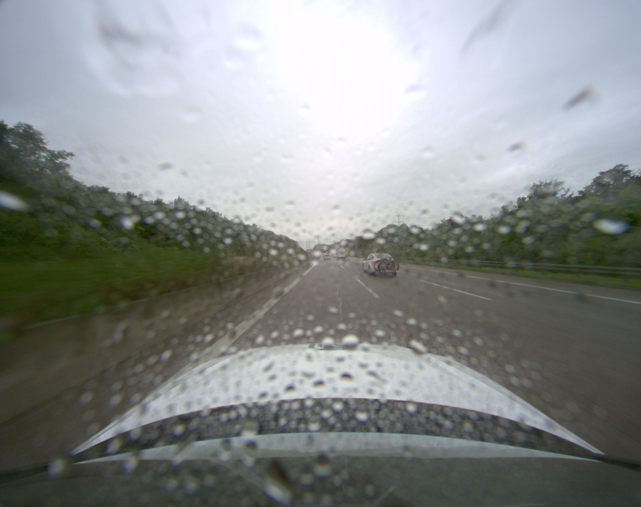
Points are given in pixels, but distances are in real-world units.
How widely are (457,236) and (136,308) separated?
153 feet

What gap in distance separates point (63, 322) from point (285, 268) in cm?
1439

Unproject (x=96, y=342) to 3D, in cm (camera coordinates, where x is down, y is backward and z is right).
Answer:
(120, -322, -307)

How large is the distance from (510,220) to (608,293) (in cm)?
1468

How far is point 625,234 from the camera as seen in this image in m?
15.1

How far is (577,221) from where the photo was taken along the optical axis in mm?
19030

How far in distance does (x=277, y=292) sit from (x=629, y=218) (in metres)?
21.7

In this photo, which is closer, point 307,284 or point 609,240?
point 307,284

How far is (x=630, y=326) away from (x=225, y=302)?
934 centimetres

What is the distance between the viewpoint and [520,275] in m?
15.3

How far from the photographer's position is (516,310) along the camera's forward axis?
646cm

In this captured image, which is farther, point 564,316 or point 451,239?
point 451,239

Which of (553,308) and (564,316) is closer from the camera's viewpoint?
(564,316)

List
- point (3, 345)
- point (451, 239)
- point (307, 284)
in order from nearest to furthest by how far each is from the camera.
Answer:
point (3, 345) → point (307, 284) → point (451, 239)

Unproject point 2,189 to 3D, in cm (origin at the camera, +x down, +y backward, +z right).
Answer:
(-912, -3560, -4785)

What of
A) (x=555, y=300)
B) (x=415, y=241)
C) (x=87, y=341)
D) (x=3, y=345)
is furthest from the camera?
(x=415, y=241)

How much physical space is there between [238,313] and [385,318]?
12.5 ft

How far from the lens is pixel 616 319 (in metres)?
5.45

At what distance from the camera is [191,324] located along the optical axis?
508cm

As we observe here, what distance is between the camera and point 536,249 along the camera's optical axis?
61.5 ft

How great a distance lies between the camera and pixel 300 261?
27229 mm

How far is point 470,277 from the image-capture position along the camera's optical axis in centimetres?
1512

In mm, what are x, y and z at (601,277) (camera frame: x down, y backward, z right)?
(1370, -13243, 15274)
